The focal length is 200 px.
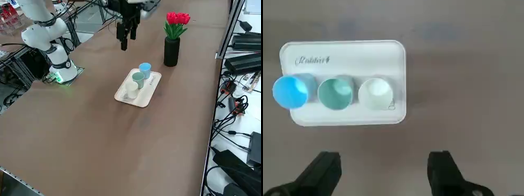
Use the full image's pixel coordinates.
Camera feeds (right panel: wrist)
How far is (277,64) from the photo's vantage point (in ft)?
1.71

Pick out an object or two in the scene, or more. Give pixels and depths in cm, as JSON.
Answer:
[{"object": "light blue plastic cup", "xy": [290, 91], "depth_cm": 47.1}, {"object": "flat white rimmed tray", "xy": [343, 56], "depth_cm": 51.1}]

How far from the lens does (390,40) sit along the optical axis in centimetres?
49.6

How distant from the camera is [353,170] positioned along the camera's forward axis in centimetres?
62.0

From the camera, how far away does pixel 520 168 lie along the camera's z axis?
2.009 ft

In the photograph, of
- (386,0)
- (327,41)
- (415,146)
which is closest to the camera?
(386,0)

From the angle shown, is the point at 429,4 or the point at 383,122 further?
the point at 383,122

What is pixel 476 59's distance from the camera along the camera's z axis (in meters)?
0.51

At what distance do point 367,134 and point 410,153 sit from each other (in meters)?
0.14

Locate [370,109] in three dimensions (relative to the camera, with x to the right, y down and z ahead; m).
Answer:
(-0.062, 0.029, 0.552)

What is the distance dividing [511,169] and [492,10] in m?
0.47

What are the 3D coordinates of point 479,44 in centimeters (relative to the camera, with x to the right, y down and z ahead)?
(21.5, -13.3, 49.8)

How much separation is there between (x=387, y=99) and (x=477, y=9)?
311 millimetres

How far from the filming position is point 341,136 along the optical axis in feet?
1.92

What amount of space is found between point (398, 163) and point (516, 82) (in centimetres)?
39.8

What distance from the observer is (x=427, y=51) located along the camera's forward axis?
0.51m

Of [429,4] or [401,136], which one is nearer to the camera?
[429,4]

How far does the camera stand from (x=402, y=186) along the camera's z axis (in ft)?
2.09
